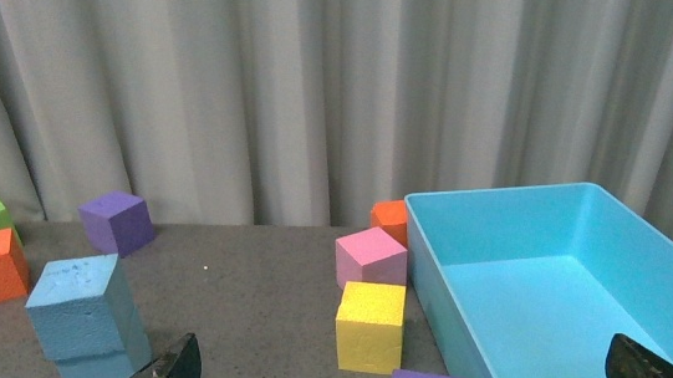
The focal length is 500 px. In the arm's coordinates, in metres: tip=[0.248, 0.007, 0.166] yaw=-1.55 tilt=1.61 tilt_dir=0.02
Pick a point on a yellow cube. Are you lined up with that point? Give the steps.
Yellow cube: at (370, 320)
Spot straight below the gripper: below the picture
Offset right in the picture ≈ 0.002 m
Offset up in the picture ≈ 0.268 m
Picture right, in the arm's axes = (cos(yaw), sin(yaw)) = (cos(-1.55), sin(-1.55)) = (0.021, -1.000)
Picture up, in the arm's axes = (-sin(yaw), cos(yaw)) = (1.000, 0.021)
Move = offset right × picture right + offset up × picture up = 0.002 × (0.021, -1.000) + 0.268 × (1.000, 0.021) = (0.268, 0.004) m
Target = tip + move = (0.248, 0.007) + (0.268, 0.004) = (0.516, 0.011) m
Length of the move = √(0.268² + 0.004²) = 0.268 m
Lined up (within 0.02 m)? 0.268 ≥ 0.02, so no
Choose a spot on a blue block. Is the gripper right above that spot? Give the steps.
Blue block: at (80, 305)
Spot straight below the gripper: below the picture
Offset right in the picture ≈ -0.219 m
Offset up in the picture ≈ 0.228 m
Picture right, in the arm's axes = (cos(yaw), sin(yaw)) = (cos(-1.55), sin(-1.55)) = (0.021, -1.000)
Picture up, in the arm's axes = (-sin(yaw), cos(yaw)) = (1.000, 0.021)
Move = offset right × picture right + offset up × picture up = -0.219 × (0.021, -1.000) + 0.228 × (1.000, 0.021) = (0.223, 0.224) m
Target = tip + move = (0.248, 0.007) + (0.223, 0.224) = (0.471, 0.231) m
Length of the move = √(0.223² + 0.224²) = 0.316 m
Lined up (within 0.02 m)? 0.316 ≥ 0.02, so no
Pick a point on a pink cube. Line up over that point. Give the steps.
Pink cube: at (370, 255)
Spot straight below the gripper: below the picture
Offset right in the picture ≈ 0.004 m
Offset up in the picture ≈ 0.380 m
Picture right, in the arm's axes = (cos(yaw), sin(yaw)) = (cos(-1.55), sin(-1.55)) = (0.021, -1.000)
Picture up, in the arm's axes = (-sin(yaw), cos(yaw)) = (1.000, 0.021)
Move = offset right × picture right + offset up × picture up = 0.004 × (0.021, -1.000) + 0.380 × (1.000, 0.021) = (0.380, 0.004) m
Target = tip + move = (0.248, 0.007) + (0.380, 0.004) = (0.628, 0.011) m
Length of the move = √(0.380² + 0.004²) = 0.380 m
Lined up before moving (within 0.02 m)? 0.380 ≥ 0.02, so no
